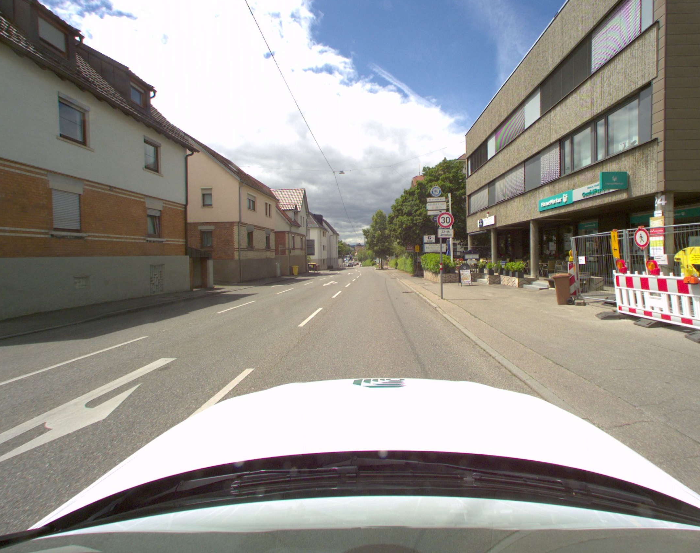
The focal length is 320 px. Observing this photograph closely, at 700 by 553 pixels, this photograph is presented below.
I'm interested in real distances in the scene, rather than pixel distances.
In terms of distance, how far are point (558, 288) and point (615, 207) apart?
4800mm

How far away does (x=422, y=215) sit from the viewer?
26059 millimetres

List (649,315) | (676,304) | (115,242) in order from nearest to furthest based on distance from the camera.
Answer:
(649,315)
(676,304)
(115,242)

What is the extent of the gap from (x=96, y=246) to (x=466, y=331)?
42.8 ft

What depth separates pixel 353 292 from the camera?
53.3ft

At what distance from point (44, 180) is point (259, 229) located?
707 inches

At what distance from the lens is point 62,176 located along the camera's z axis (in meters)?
10.9

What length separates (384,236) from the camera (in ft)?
194

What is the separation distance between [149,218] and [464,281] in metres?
15.7

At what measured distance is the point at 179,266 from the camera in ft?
55.3

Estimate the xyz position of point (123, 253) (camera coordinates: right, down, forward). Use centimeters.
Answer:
(-897, -95, 1340)

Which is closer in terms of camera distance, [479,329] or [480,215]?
[479,329]

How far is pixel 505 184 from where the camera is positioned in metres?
17.6

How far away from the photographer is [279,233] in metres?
37.3

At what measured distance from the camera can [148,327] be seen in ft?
27.9

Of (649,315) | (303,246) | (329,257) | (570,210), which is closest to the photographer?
(649,315)

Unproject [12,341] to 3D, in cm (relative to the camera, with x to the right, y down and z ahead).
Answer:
(-715, 134, 746)

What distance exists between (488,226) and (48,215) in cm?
2103

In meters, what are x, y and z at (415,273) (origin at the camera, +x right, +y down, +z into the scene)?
(6.61, -0.31, 31.11)

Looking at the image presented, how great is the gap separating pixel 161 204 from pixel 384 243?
146ft

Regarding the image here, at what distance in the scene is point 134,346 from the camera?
20.8 ft

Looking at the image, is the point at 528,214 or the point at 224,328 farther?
the point at 528,214

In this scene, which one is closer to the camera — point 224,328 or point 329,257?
point 224,328
